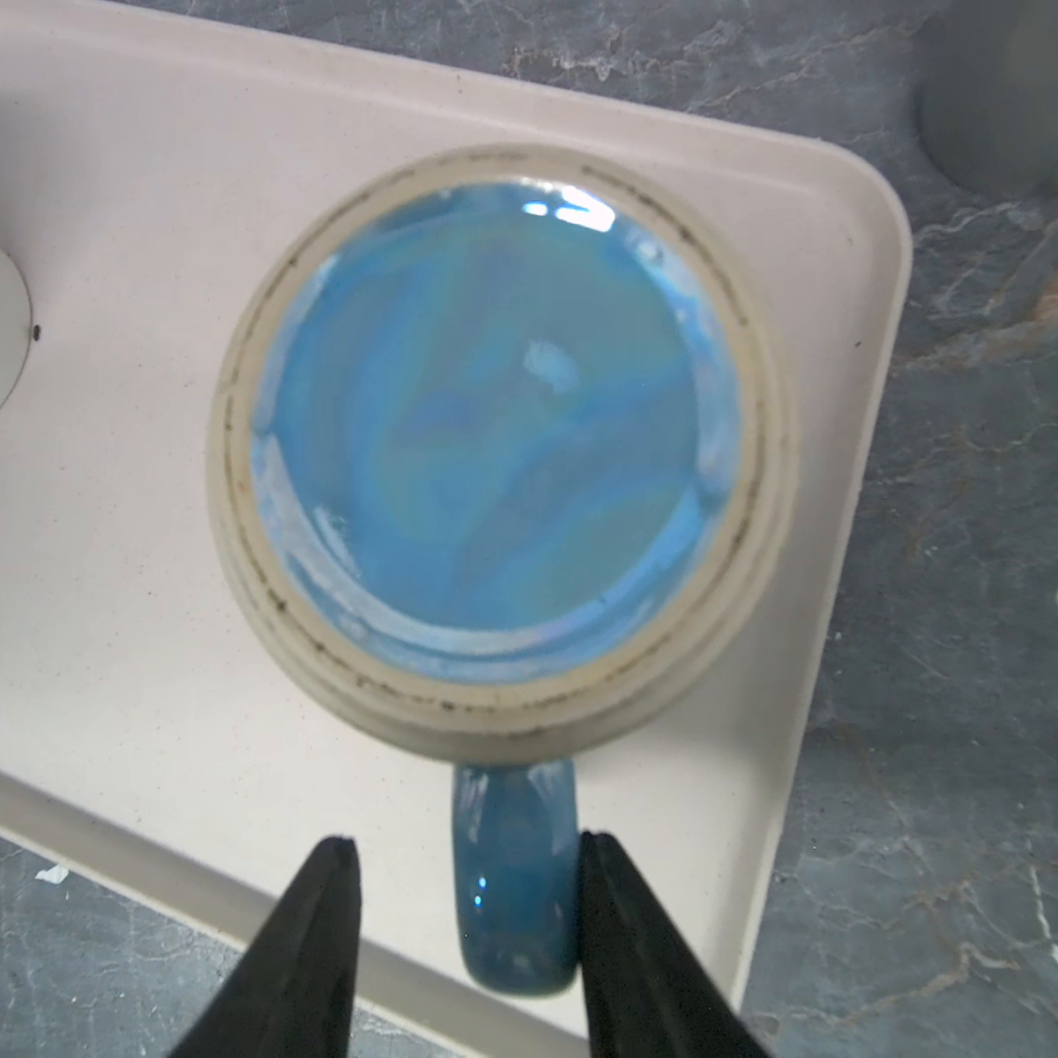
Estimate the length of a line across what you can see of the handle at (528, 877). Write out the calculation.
Real size ≈ 1.7 cm
Edge pixels: (455, 881), (576, 875)
Size in pixels = √((576 - 455)² + (881 - 875)²) = 121 px
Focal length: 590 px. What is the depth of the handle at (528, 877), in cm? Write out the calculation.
Depth = focal length × real size / size in pixels = 590 × 1.7 / 121 = 8.3 cm
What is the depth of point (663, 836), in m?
0.171
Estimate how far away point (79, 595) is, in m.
0.205
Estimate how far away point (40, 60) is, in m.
0.240
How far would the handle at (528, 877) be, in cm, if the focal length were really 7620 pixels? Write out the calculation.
Depth = focal length × real size / size in pixels = 7620 × 1.7 / 121 = 107.1 cm
